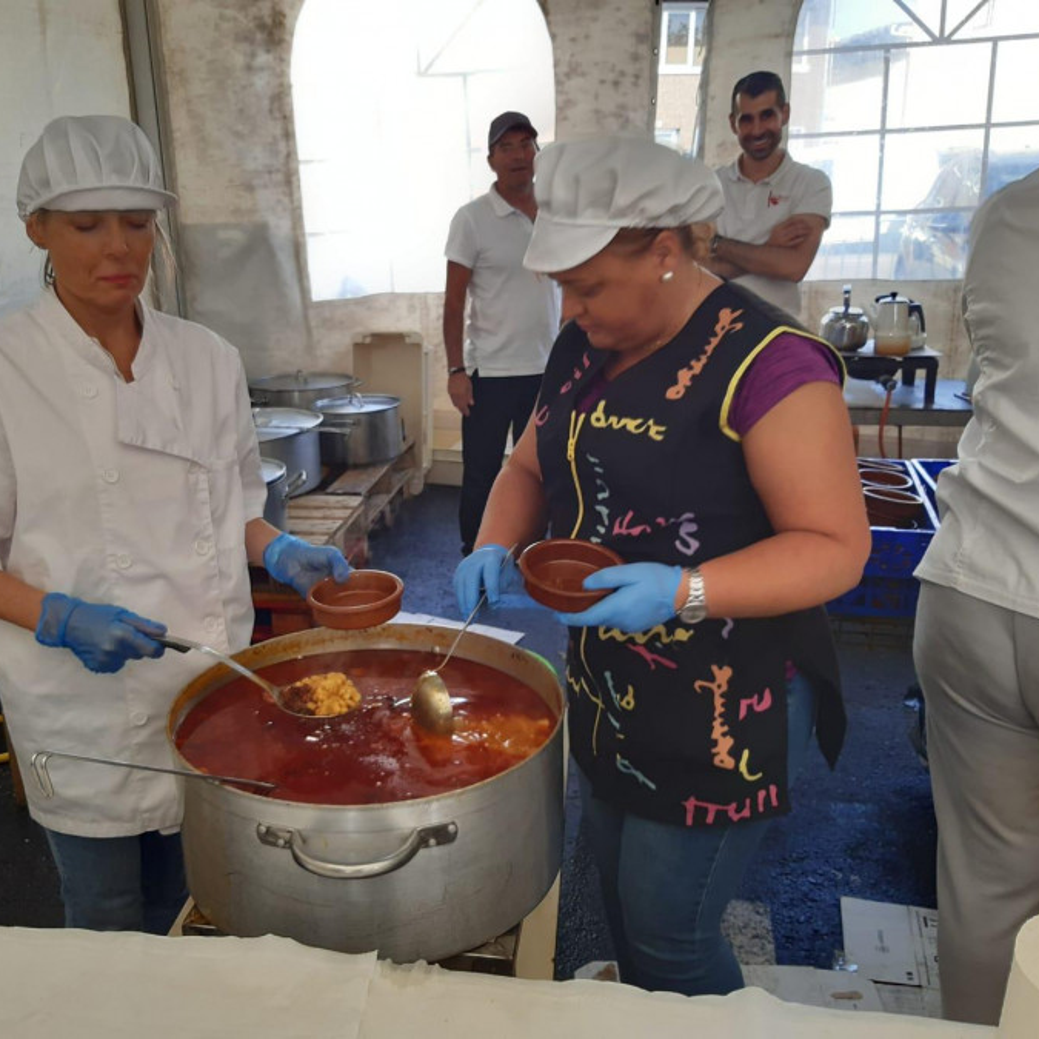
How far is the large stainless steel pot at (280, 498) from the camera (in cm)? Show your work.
Opposite edges: (279, 460), (279, 529)
Physical size ≈ 25.8 cm
Size in the image = 529 - 460 = 69 px
Focal length ≈ 990 px
Depth = focal length · physical size / size in the image = 990 · 25.8 / 69 = 370.2 cm
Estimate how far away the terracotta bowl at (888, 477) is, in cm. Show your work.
Opposite edges: (859, 474), (909, 478)
Physical size ≈ 22.1 cm
Size in the image = √((909 - 859)² + (478 - 474)²) = 50 px
Depth = focal length · physical size / size in the image = 990 · 22.1 / 50 = 437.6 cm
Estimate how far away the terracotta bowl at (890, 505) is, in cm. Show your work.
Opposite edges: (865, 504), (924, 509)
Physical size ≈ 24.9 cm
Size in the image = √((924 - 865)² + (509 - 504)²) = 59 px
Depth = focal length · physical size / size in the image = 990 · 24.9 / 59 = 417.8 cm
